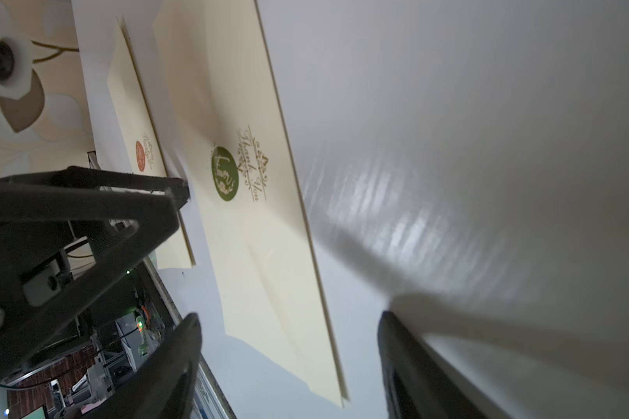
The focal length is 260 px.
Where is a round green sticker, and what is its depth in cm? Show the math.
Position in the image: (222, 161)
Edge pixels: (219, 147), (231, 199)
Size in the image = sqrt((231 - 219)^2 + (199 - 147)^2) = 53 px
Real size ≈ 3.0 cm
Depth = focal length * real size / size in the image = 260 * 3.0 / 53 = 14.7 cm
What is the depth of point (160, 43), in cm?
18.3
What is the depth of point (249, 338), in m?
0.178
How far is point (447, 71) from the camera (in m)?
0.065
